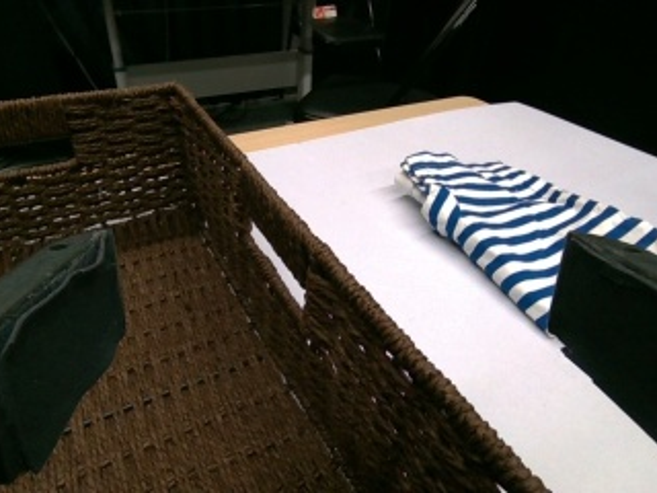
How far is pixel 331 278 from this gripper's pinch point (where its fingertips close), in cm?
7.2

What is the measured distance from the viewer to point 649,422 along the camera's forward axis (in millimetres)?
75

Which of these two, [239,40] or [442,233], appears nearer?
[442,233]

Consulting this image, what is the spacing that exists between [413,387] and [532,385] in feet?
0.59

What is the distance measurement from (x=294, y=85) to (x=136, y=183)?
67.75 inches

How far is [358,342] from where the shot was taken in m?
0.17

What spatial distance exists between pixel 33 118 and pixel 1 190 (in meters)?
0.06

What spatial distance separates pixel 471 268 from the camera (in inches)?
15.01

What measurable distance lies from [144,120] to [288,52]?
5.496 feet

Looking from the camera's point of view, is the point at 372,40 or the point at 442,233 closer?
the point at 442,233

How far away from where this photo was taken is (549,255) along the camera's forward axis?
373 mm

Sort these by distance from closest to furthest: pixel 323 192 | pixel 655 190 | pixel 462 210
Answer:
pixel 462 210 → pixel 323 192 → pixel 655 190

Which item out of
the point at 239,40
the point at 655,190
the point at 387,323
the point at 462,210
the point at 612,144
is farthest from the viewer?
the point at 239,40

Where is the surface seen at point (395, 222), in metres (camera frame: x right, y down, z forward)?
(0.063, -0.022, 0.428)

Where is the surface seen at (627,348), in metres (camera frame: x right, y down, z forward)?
(0.051, 0.017, 0.078)

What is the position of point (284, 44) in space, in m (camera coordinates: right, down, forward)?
(-0.205, -0.930, 2.038)

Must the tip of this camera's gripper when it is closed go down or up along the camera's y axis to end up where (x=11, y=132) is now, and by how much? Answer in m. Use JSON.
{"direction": "up", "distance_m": 0.083}

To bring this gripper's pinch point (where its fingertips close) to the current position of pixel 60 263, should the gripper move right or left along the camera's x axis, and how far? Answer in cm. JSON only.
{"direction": "left", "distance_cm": 5.1}

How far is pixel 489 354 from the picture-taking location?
0.31m

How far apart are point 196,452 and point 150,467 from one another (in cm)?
2.3

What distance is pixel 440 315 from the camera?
335mm

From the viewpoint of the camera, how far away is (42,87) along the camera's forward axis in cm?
158.2

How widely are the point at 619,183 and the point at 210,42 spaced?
172.3 cm

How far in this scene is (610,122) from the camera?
0.91m

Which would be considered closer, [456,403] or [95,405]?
[456,403]

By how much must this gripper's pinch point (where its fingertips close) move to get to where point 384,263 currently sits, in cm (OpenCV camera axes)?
(4.2, 1.3, 26.7)

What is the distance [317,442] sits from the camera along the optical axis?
0.794 feet
